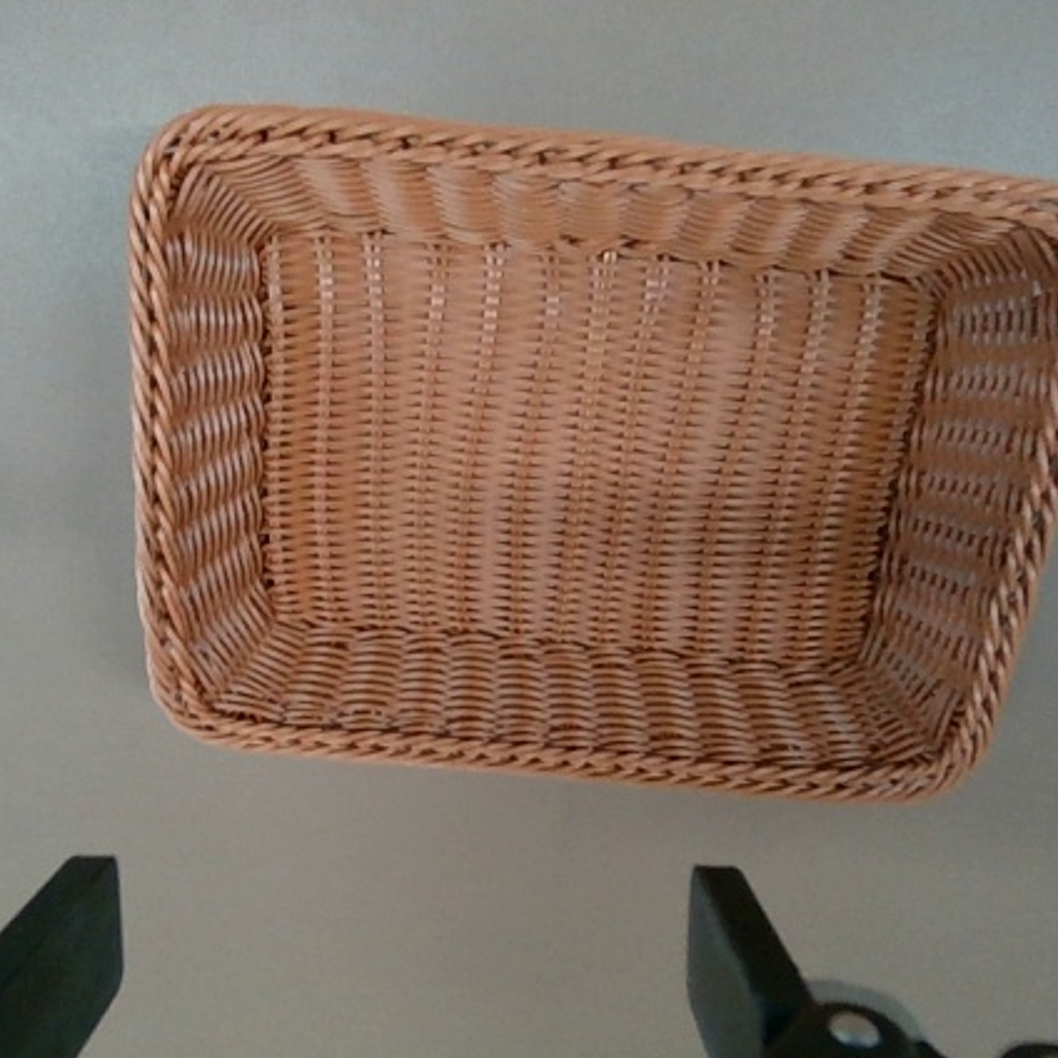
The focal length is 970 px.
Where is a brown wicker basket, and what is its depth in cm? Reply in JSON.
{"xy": [590, 455], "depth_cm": 41.8}
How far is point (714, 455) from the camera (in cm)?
41.5
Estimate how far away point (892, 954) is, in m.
0.50
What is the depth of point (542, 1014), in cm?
52.1
